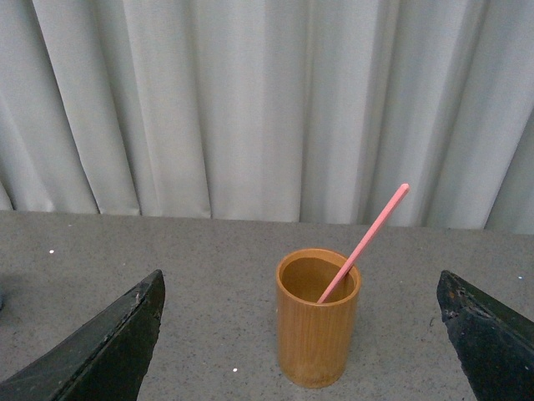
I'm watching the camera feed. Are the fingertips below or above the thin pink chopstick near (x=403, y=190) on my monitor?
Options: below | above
below
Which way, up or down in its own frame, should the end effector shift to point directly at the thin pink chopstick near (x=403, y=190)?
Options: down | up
down
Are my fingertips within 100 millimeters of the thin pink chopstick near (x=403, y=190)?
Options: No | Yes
No
